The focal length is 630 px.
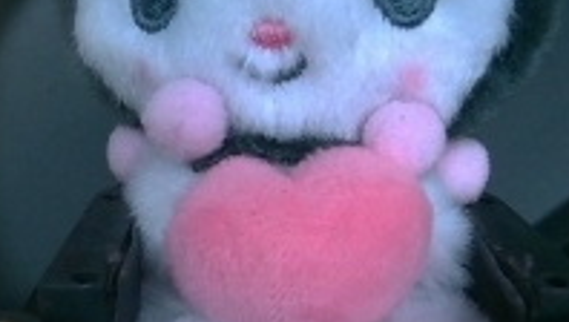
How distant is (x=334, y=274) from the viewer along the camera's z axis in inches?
2.38

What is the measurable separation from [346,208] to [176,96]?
0.071ft

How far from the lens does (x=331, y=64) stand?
6.6 cm

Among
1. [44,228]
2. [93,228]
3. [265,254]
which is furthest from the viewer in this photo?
[44,228]

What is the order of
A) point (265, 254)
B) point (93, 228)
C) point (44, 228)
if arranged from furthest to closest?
point (44, 228)
point (93, 228)
point (265, 254)

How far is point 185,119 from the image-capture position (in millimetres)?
67

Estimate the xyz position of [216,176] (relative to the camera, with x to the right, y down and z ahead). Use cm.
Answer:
(-0.7, 0.2, 6.6)

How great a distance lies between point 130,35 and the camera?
0.225ft

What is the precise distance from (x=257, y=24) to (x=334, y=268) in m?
0.026

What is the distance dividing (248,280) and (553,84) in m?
0.136

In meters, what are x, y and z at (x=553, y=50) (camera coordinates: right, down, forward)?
(0.070, -0.029, 0.171)

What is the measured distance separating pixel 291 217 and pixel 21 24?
0.132 meters

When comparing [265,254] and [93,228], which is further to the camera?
[93,228]

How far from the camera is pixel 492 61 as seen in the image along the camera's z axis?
0.071m

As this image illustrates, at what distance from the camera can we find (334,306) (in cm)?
6.1

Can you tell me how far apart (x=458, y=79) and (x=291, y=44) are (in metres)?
0.019

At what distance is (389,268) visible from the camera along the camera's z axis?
0.206 ft

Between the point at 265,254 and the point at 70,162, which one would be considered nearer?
the point at 265,254

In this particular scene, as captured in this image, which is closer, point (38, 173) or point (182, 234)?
point (182, 234)

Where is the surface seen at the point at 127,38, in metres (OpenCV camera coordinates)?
(-0.018, -0.014, 0.069)

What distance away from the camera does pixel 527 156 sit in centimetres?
16.9

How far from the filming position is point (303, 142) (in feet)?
0.228
